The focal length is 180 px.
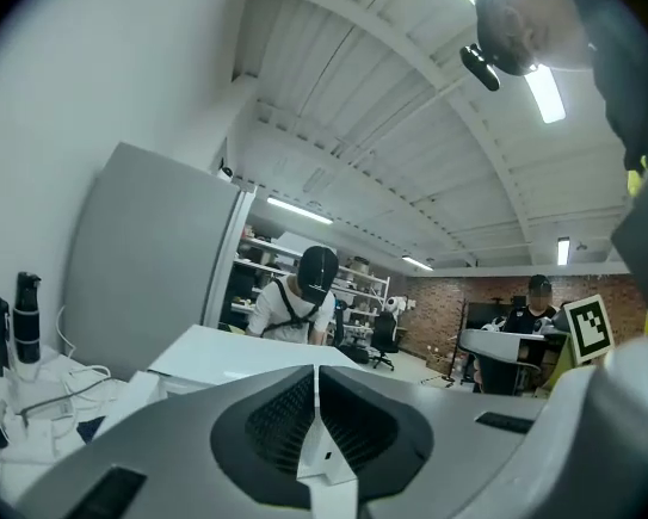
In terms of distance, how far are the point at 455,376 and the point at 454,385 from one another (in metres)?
0.537

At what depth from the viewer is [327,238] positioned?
14.403 feet

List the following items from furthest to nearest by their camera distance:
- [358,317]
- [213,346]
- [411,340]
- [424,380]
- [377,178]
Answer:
[411,340] > [358,317] > [424,380] > [377,178] > [213,346]

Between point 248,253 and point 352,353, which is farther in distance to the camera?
point 248,253

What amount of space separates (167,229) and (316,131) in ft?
6.850

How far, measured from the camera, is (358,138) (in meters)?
1.897

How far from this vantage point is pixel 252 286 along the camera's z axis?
10.057 feet

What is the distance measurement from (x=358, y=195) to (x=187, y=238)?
2901mm

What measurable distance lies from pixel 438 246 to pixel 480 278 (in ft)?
5.147

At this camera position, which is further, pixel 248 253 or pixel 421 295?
pixel 421 295

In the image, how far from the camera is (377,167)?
2.266m

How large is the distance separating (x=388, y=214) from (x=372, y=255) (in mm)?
1792

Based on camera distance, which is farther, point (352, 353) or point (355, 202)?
point (355, 202)

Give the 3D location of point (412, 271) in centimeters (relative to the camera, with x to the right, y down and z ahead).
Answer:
(283.8, 35.7, 546.6)

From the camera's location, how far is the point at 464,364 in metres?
3.090

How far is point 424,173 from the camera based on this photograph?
209.4cm

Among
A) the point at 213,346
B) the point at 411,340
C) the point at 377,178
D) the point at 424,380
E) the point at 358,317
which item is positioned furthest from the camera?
the point at 411,340

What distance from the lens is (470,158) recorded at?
1570 mm

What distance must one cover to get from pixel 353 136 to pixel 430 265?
424.1cm

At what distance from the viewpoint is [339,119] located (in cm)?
170.0

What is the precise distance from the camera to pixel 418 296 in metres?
5.162

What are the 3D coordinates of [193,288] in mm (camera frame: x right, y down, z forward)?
(-429, 89, 513)

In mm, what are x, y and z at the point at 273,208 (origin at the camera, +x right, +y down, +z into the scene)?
(-1095, -1139, 3838)
